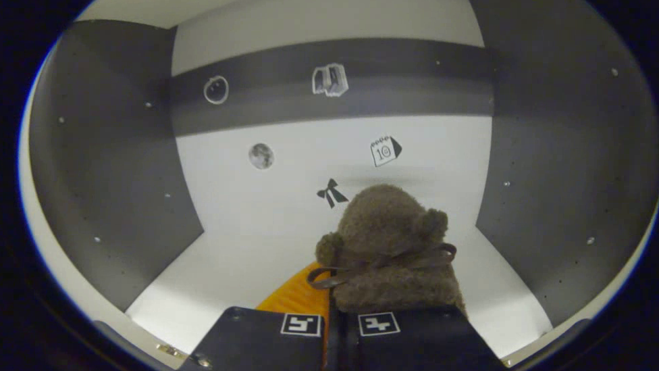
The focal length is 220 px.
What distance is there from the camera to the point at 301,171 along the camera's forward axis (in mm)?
297

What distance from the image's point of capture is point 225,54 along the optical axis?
23.2cm

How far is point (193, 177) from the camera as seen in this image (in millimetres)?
312

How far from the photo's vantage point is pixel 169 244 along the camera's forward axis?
0.260 metres

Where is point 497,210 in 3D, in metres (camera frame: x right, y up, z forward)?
(0.239, -0.047, 0.240)

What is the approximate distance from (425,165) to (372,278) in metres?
0.231

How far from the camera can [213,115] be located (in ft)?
0.886

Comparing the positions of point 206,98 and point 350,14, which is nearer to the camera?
point 350,14

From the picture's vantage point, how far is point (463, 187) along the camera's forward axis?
284 mm

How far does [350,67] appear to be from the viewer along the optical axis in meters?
0.236

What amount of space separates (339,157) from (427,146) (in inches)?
4.79

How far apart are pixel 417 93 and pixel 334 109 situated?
4.45 inches

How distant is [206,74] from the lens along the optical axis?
0.802ft

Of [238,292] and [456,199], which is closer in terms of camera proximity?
[238,292]

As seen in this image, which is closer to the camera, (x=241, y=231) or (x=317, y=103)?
(x=317, y=103)

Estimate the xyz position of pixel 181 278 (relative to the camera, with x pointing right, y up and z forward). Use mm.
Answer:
(-219, -160, 234)

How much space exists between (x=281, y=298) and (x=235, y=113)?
0.891ft

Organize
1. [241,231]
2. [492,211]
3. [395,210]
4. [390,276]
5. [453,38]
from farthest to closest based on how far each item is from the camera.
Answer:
1. [241,231]
2. [492,211]
3. [453,38]
4. [395,210]
5. [390,276]

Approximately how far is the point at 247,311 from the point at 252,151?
0.259 metres

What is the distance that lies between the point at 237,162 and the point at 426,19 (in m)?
0.365

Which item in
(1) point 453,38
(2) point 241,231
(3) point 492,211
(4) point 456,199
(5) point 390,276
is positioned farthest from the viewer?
(2) point 241,231

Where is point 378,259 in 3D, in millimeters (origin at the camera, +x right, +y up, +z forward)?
(25, -44, 104)

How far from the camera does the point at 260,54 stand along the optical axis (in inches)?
9.19
